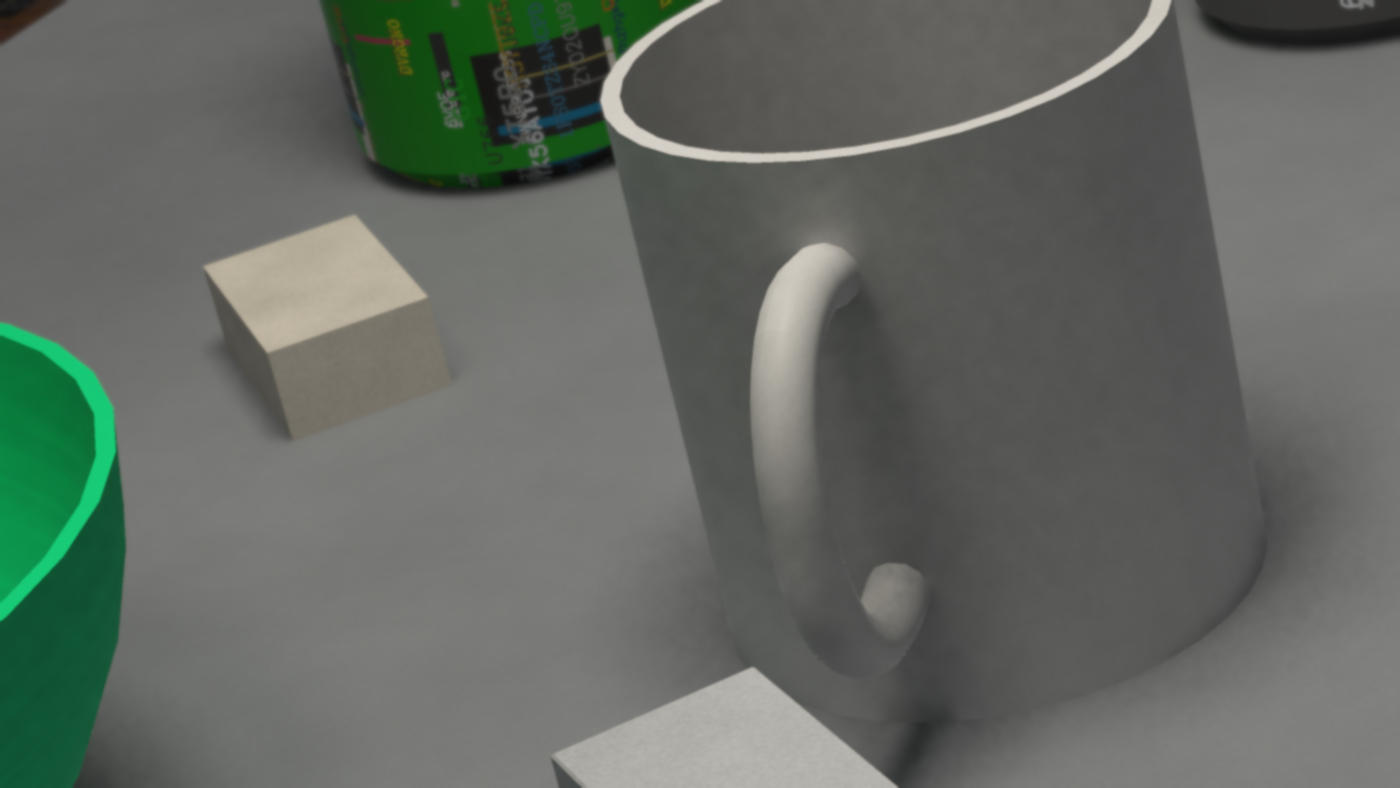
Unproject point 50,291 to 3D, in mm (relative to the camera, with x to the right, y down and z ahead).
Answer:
(-141, -22, 830)

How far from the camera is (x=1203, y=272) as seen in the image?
0.583 meters

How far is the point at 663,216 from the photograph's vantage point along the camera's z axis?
571mm

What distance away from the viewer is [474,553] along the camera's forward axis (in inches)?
26.49

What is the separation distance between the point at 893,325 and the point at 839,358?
10 millimetres

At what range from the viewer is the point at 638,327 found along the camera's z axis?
74.5 cm

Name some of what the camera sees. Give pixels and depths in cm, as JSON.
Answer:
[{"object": "block", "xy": [327, 327], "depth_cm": 72.9}]

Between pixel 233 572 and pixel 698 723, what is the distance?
17.6 centimetres

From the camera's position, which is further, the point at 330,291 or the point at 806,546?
the point at 330,291

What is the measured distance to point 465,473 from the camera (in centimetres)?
70.3

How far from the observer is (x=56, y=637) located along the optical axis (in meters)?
0.533

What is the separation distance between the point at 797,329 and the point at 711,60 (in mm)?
96

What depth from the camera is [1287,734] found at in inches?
22.15

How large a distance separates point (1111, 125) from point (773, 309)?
6.0 centimetres

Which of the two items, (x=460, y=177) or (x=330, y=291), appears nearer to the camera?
(x=330, y=291)

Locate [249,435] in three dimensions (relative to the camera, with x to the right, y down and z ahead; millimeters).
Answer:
(-87, 8, 739)

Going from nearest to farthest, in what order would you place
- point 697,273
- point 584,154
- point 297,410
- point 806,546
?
point 806,546 < point 697,273 < point 297,410 < point 584,154

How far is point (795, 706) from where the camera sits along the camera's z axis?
53.1 centimetres
